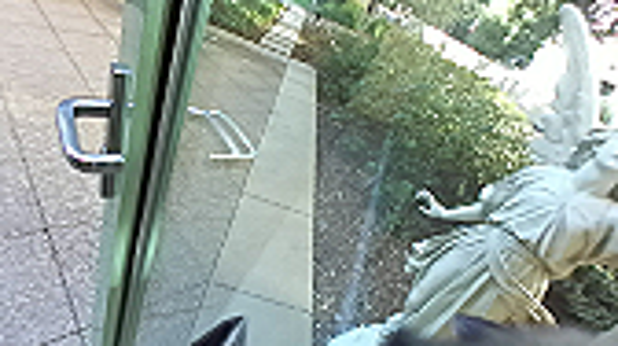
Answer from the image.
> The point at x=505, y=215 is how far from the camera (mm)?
876 millimeters.
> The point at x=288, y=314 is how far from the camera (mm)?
1243 millimeters.
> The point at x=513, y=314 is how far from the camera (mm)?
923 millimeters.
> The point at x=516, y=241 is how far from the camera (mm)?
885 millimeters.
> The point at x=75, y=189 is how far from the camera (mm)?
1490 millimeters.
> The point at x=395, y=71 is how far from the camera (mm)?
429 millimeters.
